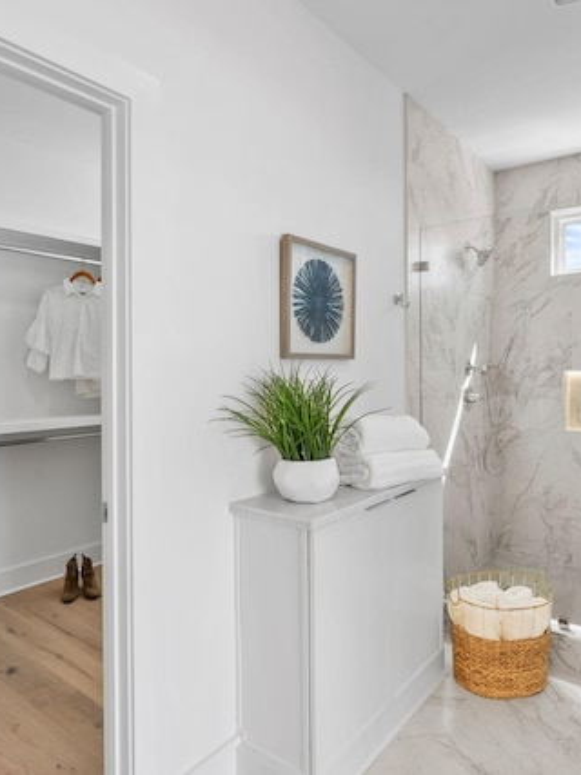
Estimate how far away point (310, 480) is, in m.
1.762
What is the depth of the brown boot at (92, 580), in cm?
303.7
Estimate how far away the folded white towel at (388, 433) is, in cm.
204.9
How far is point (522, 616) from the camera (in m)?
2.154
